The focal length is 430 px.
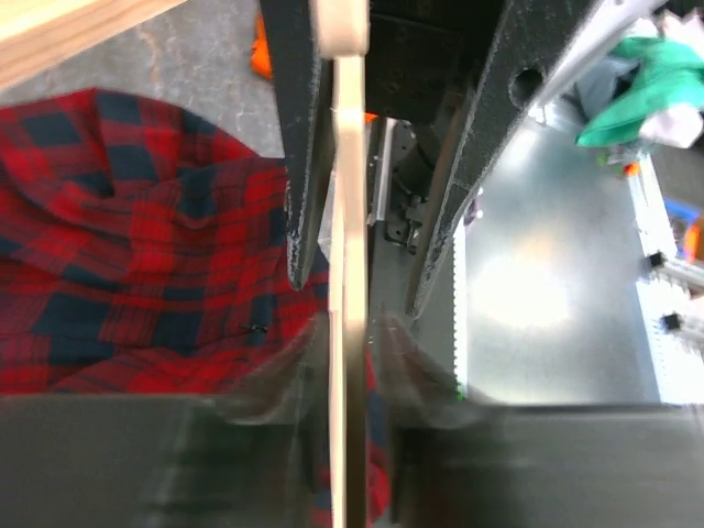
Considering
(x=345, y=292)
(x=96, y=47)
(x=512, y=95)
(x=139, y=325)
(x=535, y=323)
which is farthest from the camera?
(x=535, y=323)

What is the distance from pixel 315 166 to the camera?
12.9cm

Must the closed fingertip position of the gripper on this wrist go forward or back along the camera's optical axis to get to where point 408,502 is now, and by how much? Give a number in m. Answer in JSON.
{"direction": "back", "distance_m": 0.086}

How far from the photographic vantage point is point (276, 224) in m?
0.362

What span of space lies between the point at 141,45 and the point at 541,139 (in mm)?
636

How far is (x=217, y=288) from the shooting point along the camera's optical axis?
0.369 meters

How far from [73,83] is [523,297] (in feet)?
1.949

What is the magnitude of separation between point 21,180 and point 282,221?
0.771ft

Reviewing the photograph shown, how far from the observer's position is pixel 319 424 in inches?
3.41

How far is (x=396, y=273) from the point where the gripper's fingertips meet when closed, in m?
0.373

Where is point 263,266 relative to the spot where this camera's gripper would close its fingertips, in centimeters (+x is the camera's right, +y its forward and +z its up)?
(-7.3, 19.1, 1.8)

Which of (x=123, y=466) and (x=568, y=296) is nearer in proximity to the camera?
(x=123, y=466)

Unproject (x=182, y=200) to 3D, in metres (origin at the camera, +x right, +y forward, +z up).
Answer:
(-0.156, 0.380, 0.057)

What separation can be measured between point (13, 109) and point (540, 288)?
648 millimetres

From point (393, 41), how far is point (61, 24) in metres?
0.455

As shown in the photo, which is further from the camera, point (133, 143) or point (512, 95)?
point (133, 143)

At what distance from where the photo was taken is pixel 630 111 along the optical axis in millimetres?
734

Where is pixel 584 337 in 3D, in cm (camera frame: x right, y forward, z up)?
(31.8, 60.1, -10.1)

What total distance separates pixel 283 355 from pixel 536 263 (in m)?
0.590

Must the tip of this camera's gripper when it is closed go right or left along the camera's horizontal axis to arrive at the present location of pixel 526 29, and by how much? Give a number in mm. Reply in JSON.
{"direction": "right", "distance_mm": 43}

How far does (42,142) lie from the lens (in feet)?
1.326

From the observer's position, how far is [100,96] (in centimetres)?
43.6

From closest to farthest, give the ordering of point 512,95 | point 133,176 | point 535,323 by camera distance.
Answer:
point 512,95
point 133,176
point 535,323

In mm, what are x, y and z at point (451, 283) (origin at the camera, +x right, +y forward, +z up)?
(118, 545, -22)

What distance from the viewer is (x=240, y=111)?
526 millimetres

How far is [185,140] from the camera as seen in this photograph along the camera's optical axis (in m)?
0.460

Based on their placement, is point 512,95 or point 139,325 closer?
point 512,95
